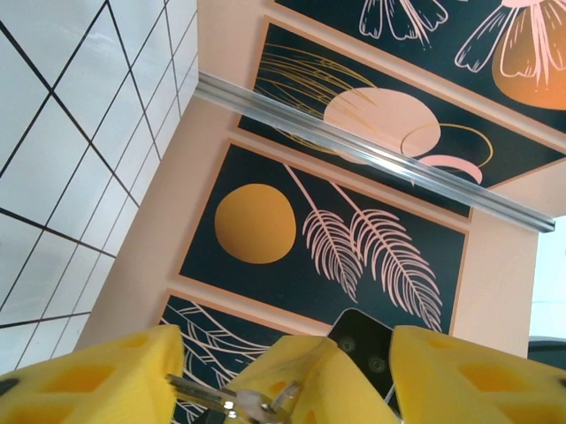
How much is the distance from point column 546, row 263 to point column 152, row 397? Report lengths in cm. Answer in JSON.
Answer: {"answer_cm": 105.4}
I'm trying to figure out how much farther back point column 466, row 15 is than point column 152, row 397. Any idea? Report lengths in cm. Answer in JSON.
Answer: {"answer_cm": 39.4}
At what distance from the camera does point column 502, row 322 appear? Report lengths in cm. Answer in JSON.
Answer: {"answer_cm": 82.3}
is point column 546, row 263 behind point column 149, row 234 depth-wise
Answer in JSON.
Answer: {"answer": true}
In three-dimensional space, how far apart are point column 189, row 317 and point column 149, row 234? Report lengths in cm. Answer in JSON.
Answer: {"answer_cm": 18.2}
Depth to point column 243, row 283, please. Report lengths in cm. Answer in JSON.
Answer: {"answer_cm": 72.4}
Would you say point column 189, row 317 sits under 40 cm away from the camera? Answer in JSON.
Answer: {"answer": false}
